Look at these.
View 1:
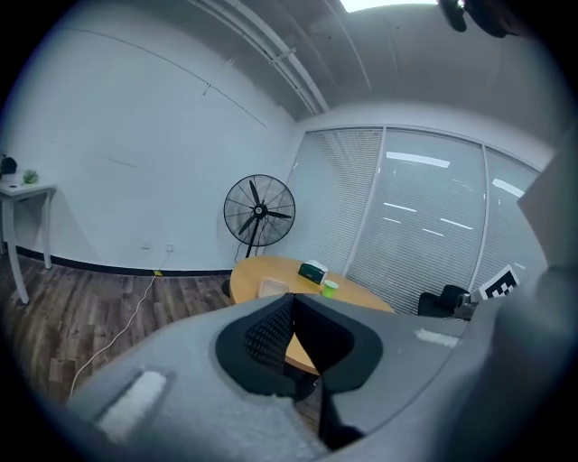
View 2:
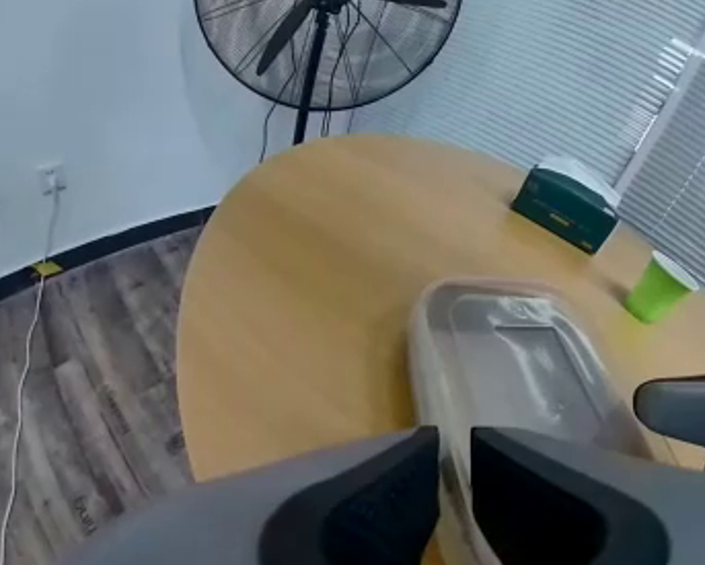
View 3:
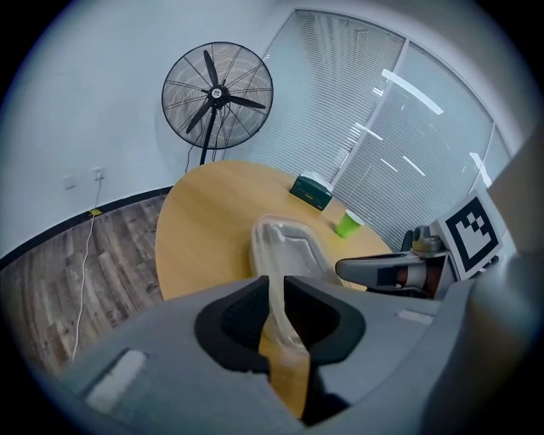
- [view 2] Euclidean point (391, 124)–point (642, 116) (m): 0.89
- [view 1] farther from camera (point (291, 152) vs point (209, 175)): point (291, 152)
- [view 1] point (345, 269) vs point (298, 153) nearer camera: point (345, 269)
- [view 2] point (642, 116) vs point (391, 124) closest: point (642, 116)
